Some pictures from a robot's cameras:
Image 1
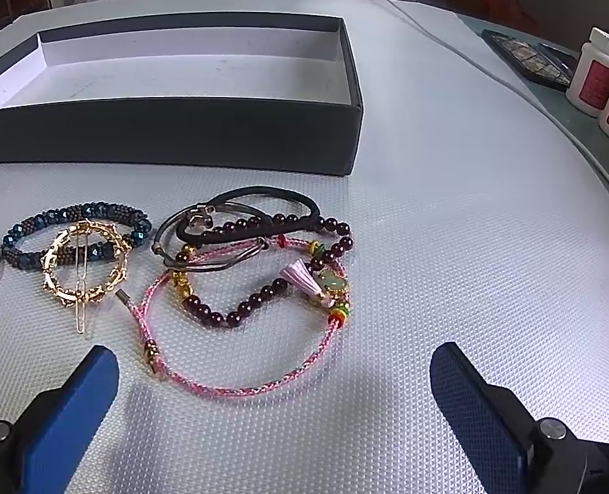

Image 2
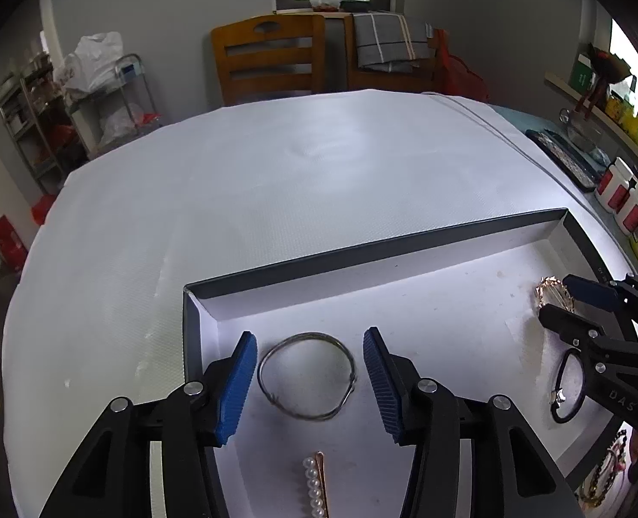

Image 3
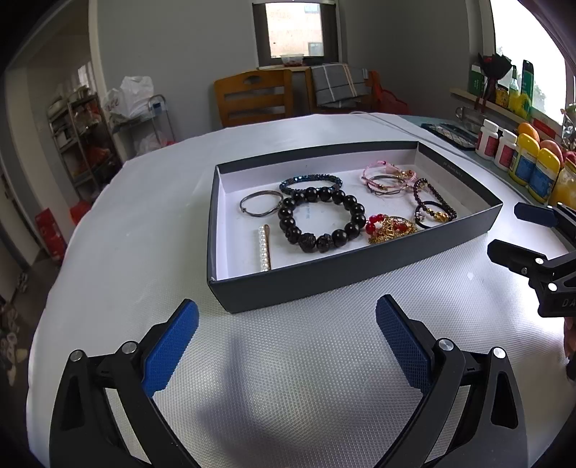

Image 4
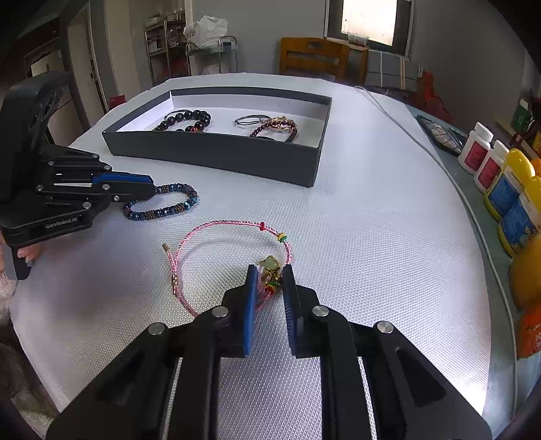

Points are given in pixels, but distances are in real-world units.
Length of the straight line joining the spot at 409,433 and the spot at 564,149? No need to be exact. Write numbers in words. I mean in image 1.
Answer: eleven inches
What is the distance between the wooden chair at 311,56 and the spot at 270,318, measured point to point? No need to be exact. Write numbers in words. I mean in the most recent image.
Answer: fifty-two inches
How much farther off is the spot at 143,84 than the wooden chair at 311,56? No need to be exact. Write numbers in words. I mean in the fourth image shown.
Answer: thirty-four inches
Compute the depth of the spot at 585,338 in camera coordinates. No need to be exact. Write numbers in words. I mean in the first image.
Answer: six inches
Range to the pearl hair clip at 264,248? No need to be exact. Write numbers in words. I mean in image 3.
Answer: seven inches
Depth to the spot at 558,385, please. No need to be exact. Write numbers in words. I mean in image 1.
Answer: five inches
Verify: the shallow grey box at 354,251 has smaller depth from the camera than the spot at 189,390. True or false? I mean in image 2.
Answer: false
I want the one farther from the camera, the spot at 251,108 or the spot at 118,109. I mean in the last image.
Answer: the spot at 118,109
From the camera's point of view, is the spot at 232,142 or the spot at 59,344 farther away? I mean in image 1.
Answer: the spot at 232,142
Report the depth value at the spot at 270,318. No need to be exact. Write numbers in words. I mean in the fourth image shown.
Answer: four inches
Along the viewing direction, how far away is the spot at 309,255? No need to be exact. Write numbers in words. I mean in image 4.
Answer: six inches
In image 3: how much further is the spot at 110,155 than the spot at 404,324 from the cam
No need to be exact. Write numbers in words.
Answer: sixty-five inches
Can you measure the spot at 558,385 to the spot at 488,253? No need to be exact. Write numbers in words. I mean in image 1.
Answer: three inches
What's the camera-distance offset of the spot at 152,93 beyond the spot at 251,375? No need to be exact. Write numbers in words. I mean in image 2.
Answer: twenty-six inches
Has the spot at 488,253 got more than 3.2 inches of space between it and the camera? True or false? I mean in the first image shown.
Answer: true
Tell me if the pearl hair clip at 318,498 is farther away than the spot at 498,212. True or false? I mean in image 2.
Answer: false
